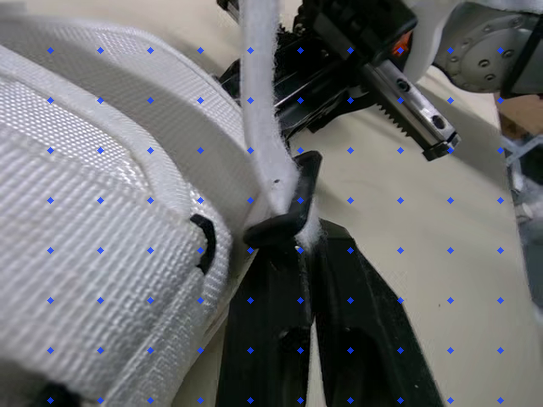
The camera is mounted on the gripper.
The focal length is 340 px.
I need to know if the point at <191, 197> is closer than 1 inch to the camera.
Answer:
Nope.
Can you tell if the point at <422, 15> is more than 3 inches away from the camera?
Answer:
Yep.
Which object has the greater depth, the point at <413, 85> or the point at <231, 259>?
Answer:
point at <413, 85>
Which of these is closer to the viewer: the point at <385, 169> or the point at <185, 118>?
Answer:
point at <185, 118>
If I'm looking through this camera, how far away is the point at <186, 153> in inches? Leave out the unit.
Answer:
3.3
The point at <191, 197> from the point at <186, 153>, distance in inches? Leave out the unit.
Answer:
0.5
